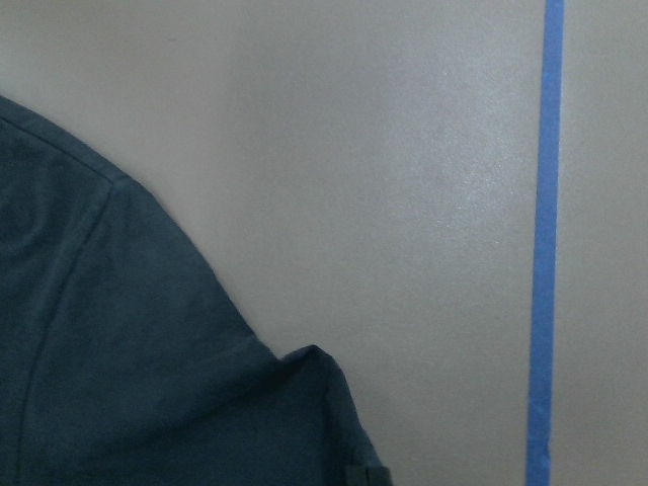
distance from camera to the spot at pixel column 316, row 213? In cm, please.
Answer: Around 23.9 cm.
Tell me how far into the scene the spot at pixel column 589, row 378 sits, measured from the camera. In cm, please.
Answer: The depth is 20.7 cm.
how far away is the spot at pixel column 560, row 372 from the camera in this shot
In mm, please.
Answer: The spot at pixel column 560, row 372 sits about 208 mm away.
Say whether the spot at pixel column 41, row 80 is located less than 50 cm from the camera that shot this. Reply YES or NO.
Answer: YES
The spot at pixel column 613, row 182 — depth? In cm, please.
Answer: Close to 23.0 cm.
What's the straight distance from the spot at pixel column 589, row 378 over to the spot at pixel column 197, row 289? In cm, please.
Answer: 18.5 cm or so.
